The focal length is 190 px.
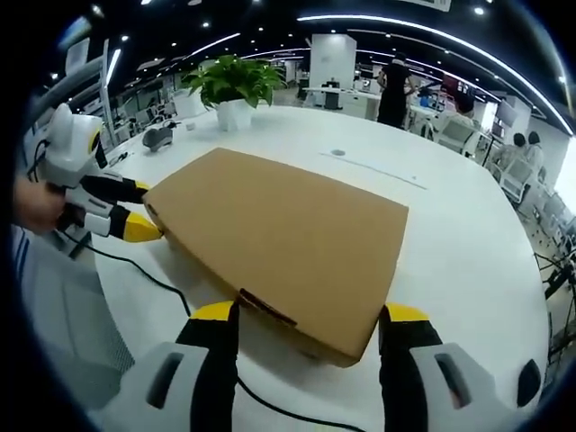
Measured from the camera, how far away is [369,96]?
7.917 feet

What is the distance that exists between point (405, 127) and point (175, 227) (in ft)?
10.189

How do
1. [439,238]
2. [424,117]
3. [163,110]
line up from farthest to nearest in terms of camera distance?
[163,110] > [424,117] > [439,238]

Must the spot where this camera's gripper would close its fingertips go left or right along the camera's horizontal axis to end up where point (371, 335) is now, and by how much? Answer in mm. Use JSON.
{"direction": "right", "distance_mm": 26}

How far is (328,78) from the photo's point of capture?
421.2cm

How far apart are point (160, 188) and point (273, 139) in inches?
17.47

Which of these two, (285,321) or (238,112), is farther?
(238,112)

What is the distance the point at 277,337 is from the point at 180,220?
0.483ft

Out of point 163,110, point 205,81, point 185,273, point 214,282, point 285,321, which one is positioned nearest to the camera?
point 285,321

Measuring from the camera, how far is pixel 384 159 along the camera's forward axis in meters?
0.481

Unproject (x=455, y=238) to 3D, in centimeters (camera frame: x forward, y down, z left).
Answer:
(26.7, 3.3, -28.4)

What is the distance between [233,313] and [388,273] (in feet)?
0.327

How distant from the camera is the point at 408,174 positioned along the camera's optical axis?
429 mm

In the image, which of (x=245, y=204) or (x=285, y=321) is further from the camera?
(x=245, y=204)

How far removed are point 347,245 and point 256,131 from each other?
637mm

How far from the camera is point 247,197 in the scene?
0.169 m

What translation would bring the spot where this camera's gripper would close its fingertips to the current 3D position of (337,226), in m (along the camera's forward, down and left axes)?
(0.014, -0.051, -0.014)

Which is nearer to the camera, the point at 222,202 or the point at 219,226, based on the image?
the point at 219,226

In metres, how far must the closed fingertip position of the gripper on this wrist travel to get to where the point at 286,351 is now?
0.082

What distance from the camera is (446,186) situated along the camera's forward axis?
15.96 inches

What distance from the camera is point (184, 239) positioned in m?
0.130

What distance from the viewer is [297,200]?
16.4cm

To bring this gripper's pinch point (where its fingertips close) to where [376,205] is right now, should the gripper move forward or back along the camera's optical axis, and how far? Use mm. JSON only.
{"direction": "forward", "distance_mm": 32}

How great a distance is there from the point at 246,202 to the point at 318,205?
0.064 m

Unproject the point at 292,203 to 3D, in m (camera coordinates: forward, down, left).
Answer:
(0.161, -0.014, 0.008)

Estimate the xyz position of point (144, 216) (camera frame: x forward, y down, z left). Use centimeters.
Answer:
(28.6, -0.8, 32.3)

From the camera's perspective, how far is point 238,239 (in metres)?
0.132
